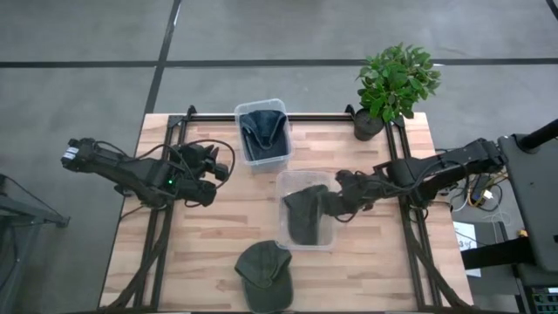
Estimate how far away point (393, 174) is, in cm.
64.6
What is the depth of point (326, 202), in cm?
71.0
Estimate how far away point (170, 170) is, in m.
0.66
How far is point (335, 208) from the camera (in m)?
0.69
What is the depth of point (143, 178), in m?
0.64
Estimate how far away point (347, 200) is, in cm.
73.9
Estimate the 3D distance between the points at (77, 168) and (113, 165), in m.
0.12
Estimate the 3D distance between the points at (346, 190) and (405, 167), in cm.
14.4
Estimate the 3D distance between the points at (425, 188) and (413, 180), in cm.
30.3
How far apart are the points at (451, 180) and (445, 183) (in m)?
0.02
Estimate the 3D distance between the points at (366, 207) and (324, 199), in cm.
15.3
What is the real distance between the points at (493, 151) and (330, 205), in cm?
42.4
